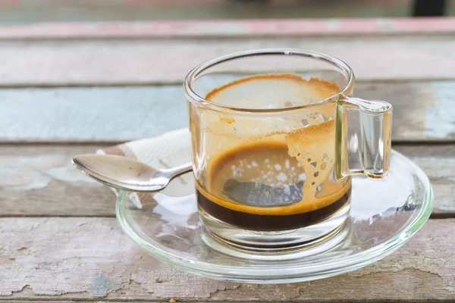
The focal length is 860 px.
> Does the glass coffee cup lie beyond 20cm of the camera? Reply YES or NO.
YES
> How far away from the viewer does the metal spoon sit? Measure in centimeters. Roughly is fine. Leave out the unit.
36
> Which is the far one, point (x=68, y=254) or point (x=5, y=160)?
point (x=5, y=160)
